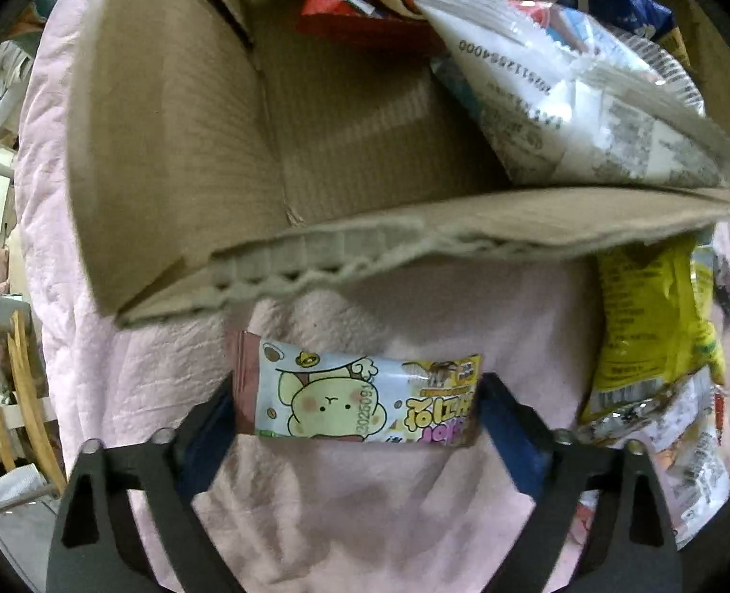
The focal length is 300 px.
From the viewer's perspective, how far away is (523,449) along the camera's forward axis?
0.209ft

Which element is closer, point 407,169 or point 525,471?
point 525,471

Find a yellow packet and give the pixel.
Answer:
(648,336)

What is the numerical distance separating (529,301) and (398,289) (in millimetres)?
47

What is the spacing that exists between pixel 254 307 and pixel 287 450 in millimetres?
52

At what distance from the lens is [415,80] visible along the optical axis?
0.10 metres

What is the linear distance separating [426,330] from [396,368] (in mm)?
16

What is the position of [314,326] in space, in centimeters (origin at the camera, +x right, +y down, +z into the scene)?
(-1.7, 1.0, 9.6)

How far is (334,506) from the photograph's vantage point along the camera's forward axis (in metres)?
0.09

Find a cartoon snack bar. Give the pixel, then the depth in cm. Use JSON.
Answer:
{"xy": [356, 400], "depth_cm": 8.7}

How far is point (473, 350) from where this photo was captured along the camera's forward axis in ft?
0.30

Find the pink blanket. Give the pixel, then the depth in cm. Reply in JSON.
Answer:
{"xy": [361, 513], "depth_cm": 8.8}

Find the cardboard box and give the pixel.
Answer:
(370, 236)

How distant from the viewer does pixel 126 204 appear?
0.121 ft

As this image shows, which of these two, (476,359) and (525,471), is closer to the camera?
(525,471)

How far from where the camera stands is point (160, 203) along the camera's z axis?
0.152 ft

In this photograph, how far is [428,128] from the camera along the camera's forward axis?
95 millimetres

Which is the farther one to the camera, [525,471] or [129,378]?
[129,378]

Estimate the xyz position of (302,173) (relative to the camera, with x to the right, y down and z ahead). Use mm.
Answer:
(-22, -43, 97)

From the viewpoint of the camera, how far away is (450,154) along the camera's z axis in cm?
9.4

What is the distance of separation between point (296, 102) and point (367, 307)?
85 millimetres
